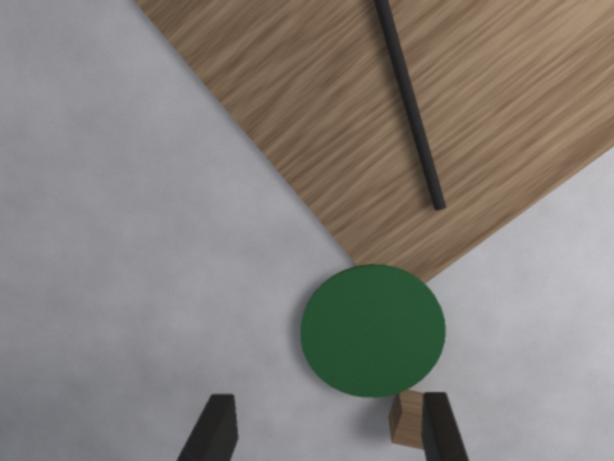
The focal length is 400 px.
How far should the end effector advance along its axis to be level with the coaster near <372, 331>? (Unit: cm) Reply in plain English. Along the tool axis, the coaster near <372, 331> sits beyond the tool tip by 9.1 cm.
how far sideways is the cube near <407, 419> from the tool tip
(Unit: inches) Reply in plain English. Lining my fingers up with the cube near <407, 419> takes a sideways move of 1.6 in to the right.
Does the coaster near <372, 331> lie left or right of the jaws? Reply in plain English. With respect to the fingers, the coaster near <372, 331> is located on the right.
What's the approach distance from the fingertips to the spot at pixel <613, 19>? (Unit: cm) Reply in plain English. The axial distance from the jaws to the spot at pixel <613, 19> is 9.8 cm.
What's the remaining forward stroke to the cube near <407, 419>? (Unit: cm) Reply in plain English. The along-axis distance from the fingertips to the cube near <407, 419> works out to 7.4 cm.
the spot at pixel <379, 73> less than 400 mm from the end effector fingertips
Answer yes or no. yes
